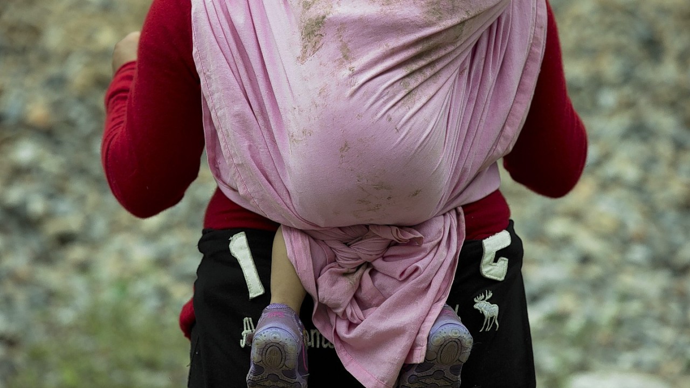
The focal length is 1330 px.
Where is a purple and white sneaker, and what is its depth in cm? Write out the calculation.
Pixel: (440, 355)
Opposite edges: (420, 387), (461, 321)
Apparent span = √((461 - 420)² + (387 - 321)²) = 78 px
Actual span ≈ 8.0 cm
Distance = focal length × actual span / apparent span = 1330 × 8.0 / 78 = 136.4 cm
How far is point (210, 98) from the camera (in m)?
1.373
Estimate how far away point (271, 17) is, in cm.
133.8
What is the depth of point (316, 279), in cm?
140.8
